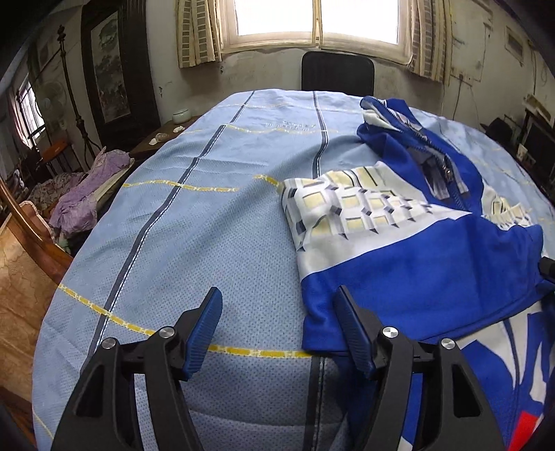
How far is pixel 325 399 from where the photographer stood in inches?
3.65

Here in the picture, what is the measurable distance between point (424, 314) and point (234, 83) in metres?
1.436

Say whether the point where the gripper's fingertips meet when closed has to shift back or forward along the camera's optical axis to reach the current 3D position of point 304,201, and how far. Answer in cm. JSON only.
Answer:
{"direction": "forward", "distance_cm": 3.4}

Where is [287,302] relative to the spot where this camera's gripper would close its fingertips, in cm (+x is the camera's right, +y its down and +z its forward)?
(0.6, 0.8, 0.5)

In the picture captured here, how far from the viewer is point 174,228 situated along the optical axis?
181 mm

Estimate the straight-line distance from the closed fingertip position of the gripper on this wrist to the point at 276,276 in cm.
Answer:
1.9

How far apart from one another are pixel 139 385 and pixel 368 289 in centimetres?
16.5

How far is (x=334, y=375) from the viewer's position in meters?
0.102

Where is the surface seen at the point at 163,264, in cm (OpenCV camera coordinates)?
(-9.5, 2.3, 15.7)

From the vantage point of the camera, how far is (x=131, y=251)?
16.4 cm

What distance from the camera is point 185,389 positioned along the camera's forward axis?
0.097 m

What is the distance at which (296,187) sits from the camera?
17.5cm

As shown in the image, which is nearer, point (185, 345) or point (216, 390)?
point (185, 345)

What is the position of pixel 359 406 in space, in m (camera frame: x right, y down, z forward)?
(0.045, 0.095, 0.085)

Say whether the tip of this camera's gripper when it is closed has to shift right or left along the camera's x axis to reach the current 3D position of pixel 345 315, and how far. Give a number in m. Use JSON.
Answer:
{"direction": "right", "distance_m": 0.033}

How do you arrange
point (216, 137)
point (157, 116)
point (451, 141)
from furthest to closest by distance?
point (157, 116) > point (451, 141) > point (216, 137)

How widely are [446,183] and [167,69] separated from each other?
163.2 centimetres

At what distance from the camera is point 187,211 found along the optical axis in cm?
19.5

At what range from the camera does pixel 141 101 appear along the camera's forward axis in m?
1.004

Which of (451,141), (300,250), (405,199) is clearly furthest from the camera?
(451,141)

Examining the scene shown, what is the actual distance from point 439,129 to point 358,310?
20.67 inches

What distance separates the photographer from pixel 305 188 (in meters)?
0.171

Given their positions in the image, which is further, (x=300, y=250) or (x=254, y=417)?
(x=300, y=250)

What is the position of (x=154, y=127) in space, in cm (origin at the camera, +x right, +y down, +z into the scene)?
(-88.5, -77.4, 119.1)

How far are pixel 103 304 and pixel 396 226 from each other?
0.248 metres

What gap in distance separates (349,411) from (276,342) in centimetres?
6.4

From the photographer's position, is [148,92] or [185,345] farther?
[148,92]
